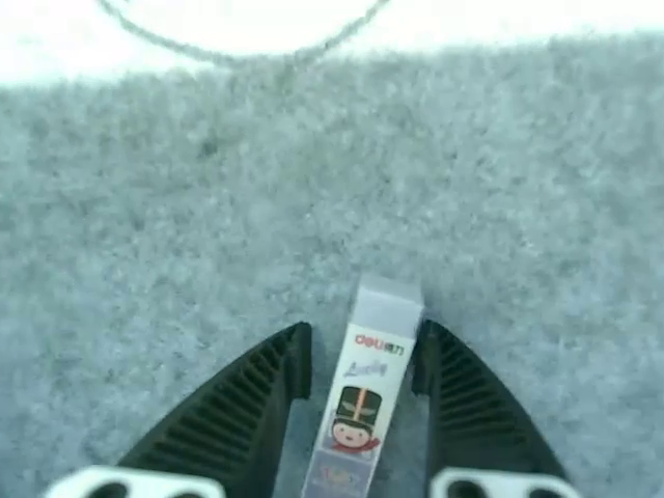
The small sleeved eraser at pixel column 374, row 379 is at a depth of 11.0 cm.
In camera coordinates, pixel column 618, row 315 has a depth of 11.9 cm.
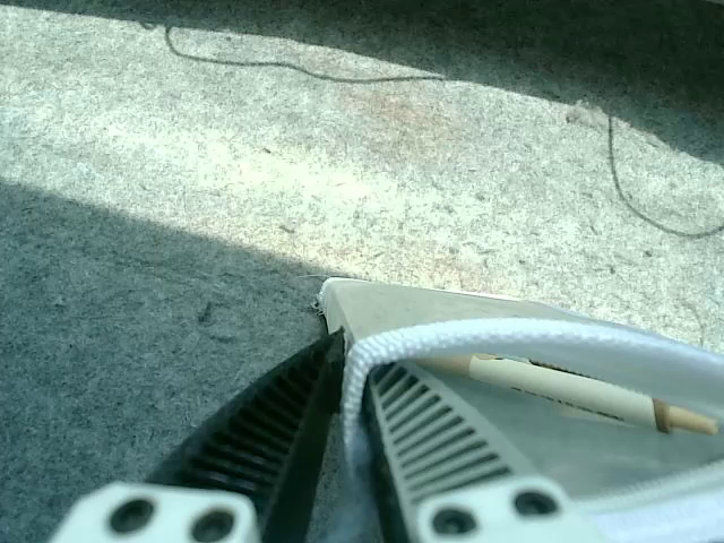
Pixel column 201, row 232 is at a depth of 31.5 cm.
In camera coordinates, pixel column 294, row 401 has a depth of 10.9 cm.
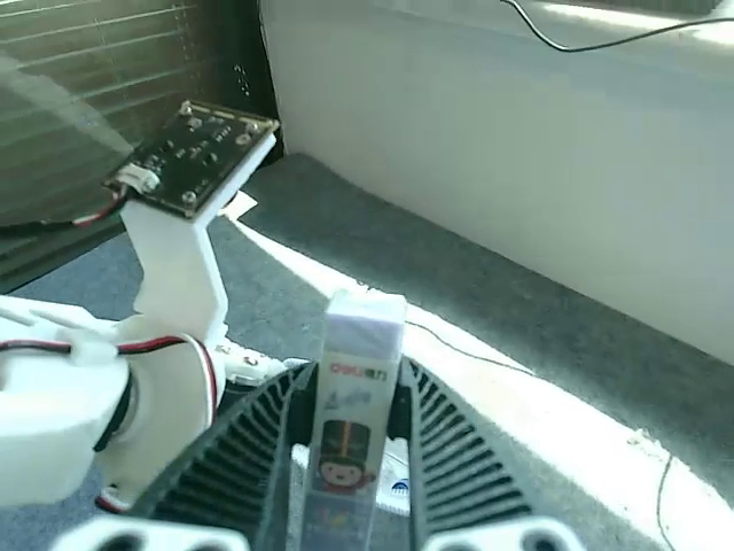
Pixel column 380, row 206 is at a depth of 67.6 cm.
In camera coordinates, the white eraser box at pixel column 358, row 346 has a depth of 11.6 cm.
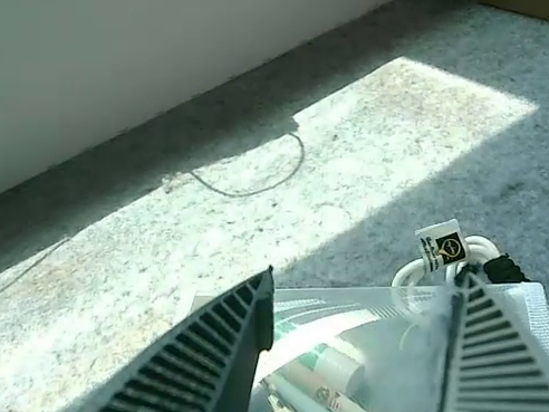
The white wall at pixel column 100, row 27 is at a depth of 47.8 cm.
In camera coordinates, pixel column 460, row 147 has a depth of 40.8 cm.
